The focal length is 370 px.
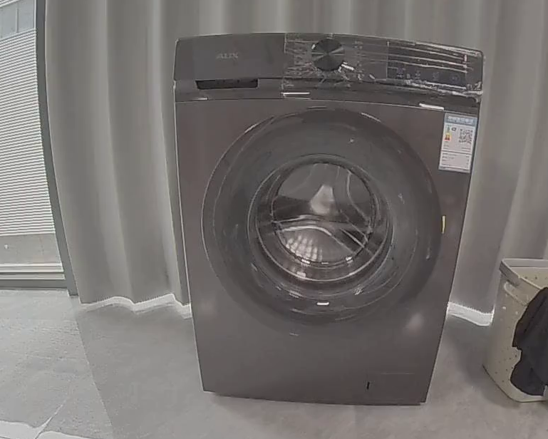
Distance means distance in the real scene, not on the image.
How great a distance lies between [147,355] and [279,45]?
95.0 centimetres

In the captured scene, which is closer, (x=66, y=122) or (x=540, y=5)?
(x=540, y=5)

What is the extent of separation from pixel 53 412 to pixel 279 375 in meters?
0.630

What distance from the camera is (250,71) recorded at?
700 millimetres

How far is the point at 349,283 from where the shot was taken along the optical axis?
0.785m

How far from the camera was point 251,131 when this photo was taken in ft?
2.413

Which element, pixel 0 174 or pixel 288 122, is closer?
pixel 288 122

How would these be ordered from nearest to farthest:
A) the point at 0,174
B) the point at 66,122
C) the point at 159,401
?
the point at 159,401 < the point at 66,122 < the point at 0,174

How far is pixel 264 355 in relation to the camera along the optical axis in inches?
33.40

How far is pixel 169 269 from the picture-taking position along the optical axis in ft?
4.700

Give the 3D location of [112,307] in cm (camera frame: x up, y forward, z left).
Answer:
(-33.8, 146.4, 67.3)

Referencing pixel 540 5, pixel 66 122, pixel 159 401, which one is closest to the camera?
pixel 159 401

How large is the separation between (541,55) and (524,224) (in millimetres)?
617

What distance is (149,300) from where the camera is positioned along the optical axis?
57.80 inches

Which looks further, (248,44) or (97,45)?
(97,45)

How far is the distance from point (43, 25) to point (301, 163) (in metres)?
1.282

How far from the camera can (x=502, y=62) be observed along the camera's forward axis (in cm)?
115.4

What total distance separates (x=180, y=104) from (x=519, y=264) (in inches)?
39.04

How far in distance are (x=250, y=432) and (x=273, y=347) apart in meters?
0.213

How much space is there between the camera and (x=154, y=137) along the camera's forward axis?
1.316 m

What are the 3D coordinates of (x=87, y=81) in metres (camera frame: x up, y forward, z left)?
(0.517, 1.293, 0.669)

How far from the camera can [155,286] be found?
146.5cm

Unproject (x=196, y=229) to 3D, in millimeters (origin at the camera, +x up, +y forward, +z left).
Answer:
(-19, 798, 165)
